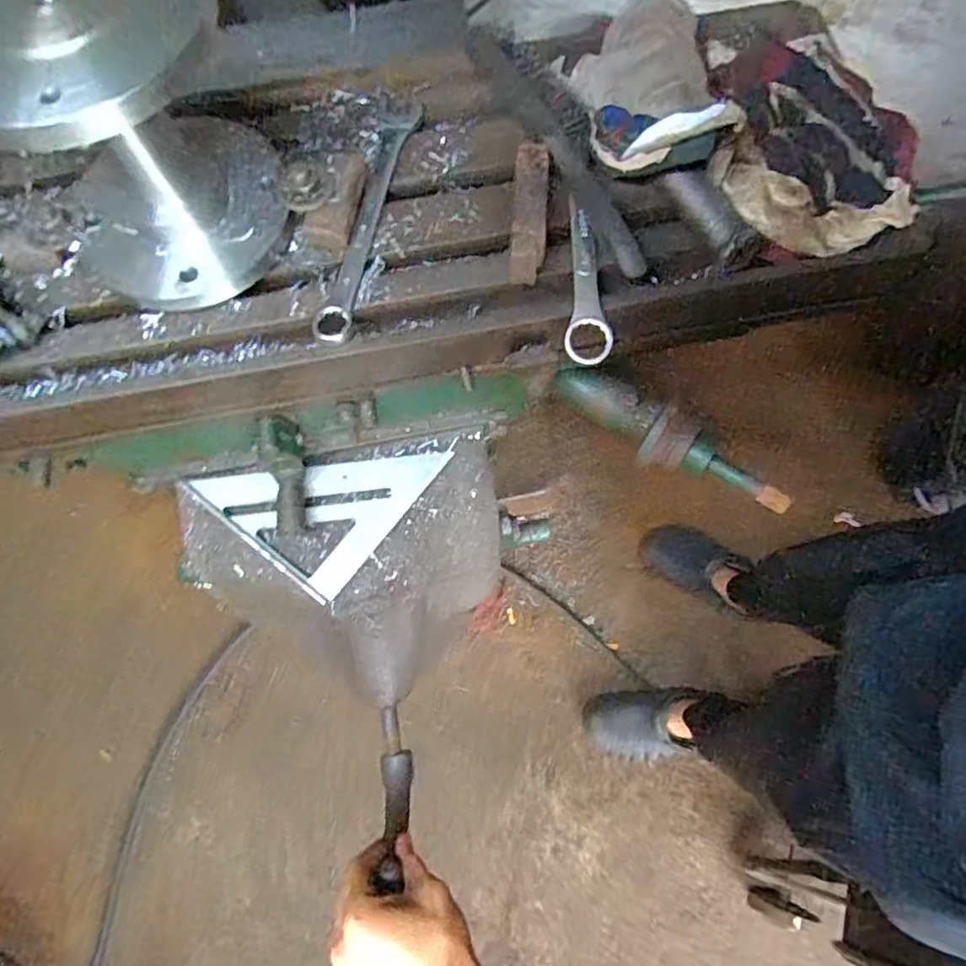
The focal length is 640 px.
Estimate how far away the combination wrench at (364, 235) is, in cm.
48.7
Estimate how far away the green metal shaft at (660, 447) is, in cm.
54.3
